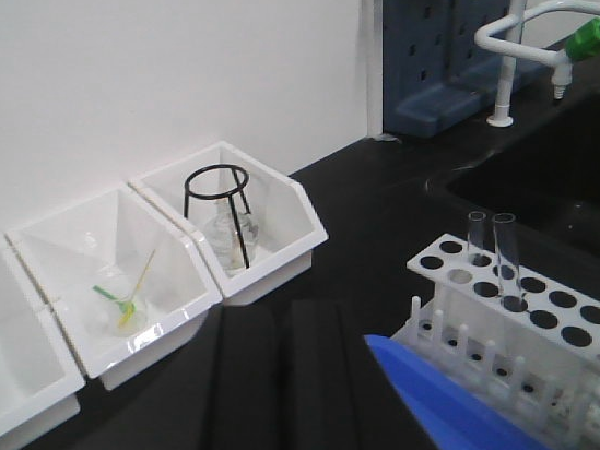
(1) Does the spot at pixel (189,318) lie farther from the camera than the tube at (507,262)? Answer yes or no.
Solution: yes
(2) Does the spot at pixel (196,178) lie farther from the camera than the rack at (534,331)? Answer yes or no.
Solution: yes
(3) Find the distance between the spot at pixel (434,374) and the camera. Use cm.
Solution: Somewhere near 52.5 cm.
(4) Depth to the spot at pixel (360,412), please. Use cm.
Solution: Its depth is about 8.3 cm.
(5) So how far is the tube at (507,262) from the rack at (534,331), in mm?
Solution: Straight line: 63 mm.
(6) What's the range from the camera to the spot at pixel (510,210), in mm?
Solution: Maybe 915 mm.
